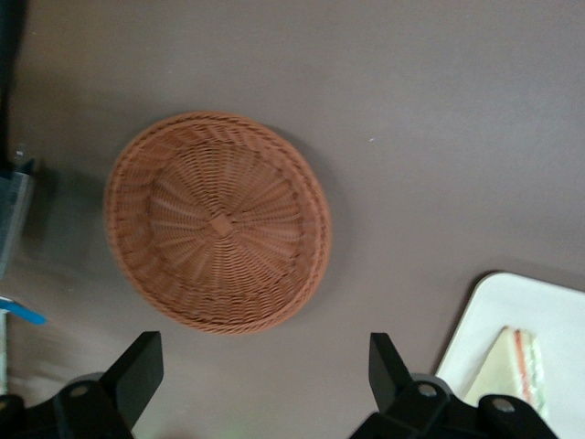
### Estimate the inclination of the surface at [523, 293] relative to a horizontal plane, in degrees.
1

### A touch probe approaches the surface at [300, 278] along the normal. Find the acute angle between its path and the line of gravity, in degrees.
61

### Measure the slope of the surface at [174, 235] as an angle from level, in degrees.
3

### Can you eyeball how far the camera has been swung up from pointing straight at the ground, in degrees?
18

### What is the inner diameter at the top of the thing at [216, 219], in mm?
274

